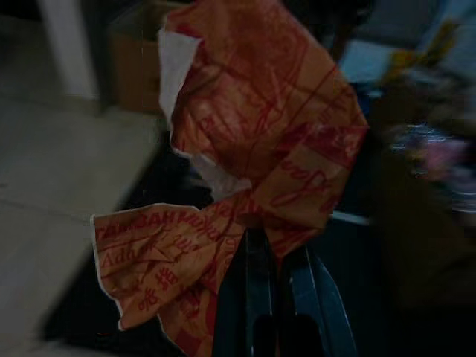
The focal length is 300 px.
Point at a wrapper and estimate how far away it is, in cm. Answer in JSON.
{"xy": [253, 157], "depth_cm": 8.8}
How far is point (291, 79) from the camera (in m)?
0.087
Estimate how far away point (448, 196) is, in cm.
80.8
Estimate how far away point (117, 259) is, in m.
0.127
